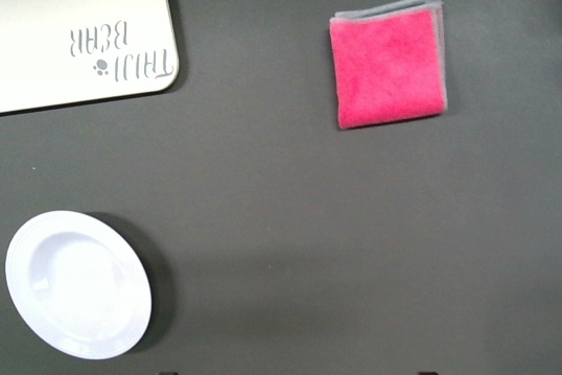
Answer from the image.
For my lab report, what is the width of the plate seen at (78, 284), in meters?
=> The breadth of the plate seen at (78, 284) is about 0.220m.
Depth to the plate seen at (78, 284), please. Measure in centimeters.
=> The plate seen at (78, 284) sits 58.5cm from the camera.
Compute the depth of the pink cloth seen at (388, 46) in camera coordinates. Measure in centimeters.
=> The pink cloth seen at (388, 46) sits 43.8cm from the camera.
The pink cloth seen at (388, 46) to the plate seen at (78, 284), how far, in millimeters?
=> The distance separating the pink cloth seen at (388, 46) and the plate seen at (78, 284) is roughly 527mm.
